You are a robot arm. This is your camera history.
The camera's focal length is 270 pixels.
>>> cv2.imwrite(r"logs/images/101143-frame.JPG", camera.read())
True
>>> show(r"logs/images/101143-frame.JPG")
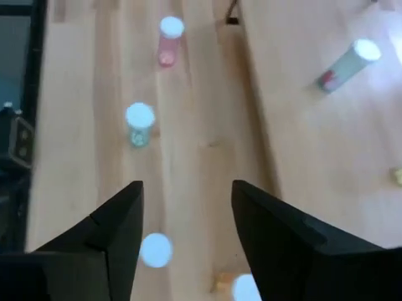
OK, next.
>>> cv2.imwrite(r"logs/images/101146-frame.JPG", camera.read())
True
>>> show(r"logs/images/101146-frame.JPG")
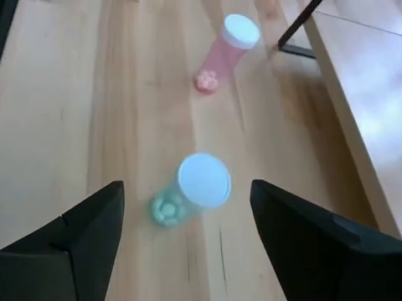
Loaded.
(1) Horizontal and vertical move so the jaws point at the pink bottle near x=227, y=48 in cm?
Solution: 2.9 cm right, then 5.4 cm up.
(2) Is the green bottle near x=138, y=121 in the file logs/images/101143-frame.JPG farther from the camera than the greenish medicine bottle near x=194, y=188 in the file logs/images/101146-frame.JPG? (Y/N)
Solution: Y.
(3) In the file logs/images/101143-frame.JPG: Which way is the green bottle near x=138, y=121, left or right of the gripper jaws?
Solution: Left.
